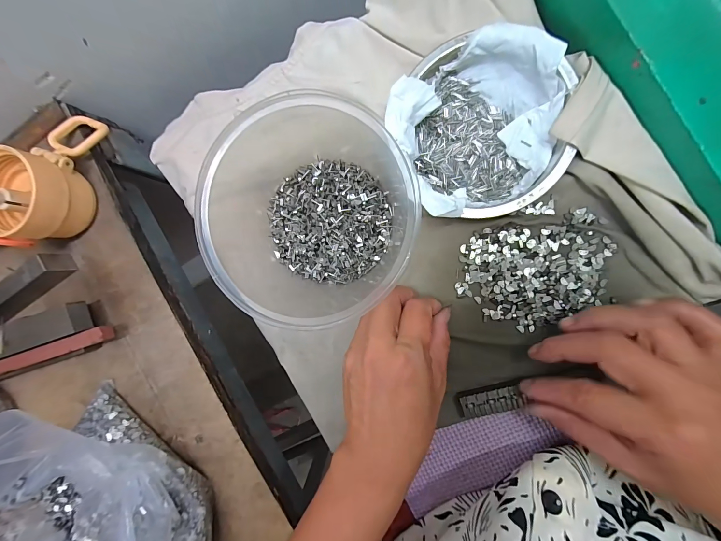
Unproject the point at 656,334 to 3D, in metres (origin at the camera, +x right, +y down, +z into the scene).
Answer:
(0.159, 0.034, 0.165)

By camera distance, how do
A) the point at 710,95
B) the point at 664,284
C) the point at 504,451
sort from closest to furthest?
the point at 710,95 → the point at 664,284 → the point at 504,451

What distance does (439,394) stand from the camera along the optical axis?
0.656 feet

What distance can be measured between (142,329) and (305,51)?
275mm

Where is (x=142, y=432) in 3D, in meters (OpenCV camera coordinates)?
(-0.180, 0.133, 0.254)

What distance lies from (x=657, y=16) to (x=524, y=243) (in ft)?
0.460

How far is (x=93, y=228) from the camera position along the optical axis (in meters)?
0.263

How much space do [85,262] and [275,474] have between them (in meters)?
0.246

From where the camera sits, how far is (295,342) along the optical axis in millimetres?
270

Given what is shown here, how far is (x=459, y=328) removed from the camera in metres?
0.239

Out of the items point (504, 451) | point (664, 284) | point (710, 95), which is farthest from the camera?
point (504, 451)

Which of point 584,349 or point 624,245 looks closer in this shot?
point 584,349

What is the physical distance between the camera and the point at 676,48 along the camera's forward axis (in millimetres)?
169

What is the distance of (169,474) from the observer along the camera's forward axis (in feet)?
0.789

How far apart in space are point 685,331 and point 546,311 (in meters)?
0.072

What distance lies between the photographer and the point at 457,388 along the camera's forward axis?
24.8 centimetres

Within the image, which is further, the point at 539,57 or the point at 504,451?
the point at 504,451

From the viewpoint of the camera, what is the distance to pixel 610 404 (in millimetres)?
166

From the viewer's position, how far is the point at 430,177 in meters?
0.239

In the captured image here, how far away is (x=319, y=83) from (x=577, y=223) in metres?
0.229

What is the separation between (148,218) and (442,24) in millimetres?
321

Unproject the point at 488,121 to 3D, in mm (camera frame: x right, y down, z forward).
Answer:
(97, -112, 231)
